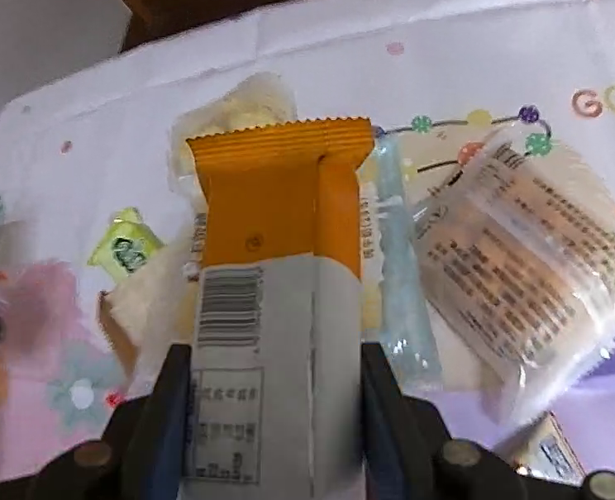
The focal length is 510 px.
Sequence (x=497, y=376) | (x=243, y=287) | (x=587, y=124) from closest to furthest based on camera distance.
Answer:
(x=243, y=287), (x=497, y=376), (x=587, y=124)

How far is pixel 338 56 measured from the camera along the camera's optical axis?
0.331 metres

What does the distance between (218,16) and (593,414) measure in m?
1.522

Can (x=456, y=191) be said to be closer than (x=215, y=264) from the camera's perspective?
No

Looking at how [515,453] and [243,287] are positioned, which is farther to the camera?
[515,453]

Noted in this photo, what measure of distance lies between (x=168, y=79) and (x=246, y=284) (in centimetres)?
33.0

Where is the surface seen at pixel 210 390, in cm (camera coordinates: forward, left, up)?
(9.8, 1.9, -2.8)

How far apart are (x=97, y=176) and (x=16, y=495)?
0.344 meters

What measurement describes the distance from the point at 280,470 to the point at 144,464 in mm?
26

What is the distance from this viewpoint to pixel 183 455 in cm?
9.1

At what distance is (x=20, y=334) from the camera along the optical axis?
1.130ft

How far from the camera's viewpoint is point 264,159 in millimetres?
125

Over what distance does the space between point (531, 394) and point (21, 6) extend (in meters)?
1.361

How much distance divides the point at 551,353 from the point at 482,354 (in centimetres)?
3.2

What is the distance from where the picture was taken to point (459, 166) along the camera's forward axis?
10.66 inches

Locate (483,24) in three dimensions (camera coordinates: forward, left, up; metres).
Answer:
(0.300, -0.120, 0.149)

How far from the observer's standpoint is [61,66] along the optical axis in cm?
119.4

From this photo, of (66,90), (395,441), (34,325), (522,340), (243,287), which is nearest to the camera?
(395,441)

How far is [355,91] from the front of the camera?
31.5 centimetres

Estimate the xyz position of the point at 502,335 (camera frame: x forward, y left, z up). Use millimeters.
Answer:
(196, -81, -35)

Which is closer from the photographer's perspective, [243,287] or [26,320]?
[243,287]

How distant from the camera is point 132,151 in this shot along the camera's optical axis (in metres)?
0.368

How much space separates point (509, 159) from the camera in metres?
0.222
